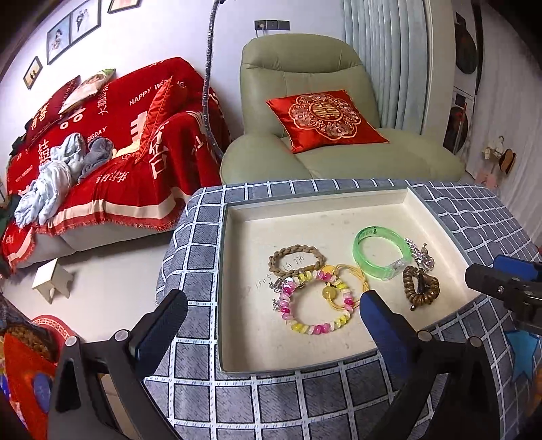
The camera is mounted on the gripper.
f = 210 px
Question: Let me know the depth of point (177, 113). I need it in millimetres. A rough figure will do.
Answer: 745mm.

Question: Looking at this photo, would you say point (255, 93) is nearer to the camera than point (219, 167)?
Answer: No.

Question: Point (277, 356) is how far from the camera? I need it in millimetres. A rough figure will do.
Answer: 163mm.

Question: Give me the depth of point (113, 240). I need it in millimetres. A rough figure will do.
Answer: 850mm.

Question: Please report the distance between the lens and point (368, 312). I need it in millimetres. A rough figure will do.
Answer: 96mm.

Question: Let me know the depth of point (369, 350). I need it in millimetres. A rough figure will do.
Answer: 154mm.

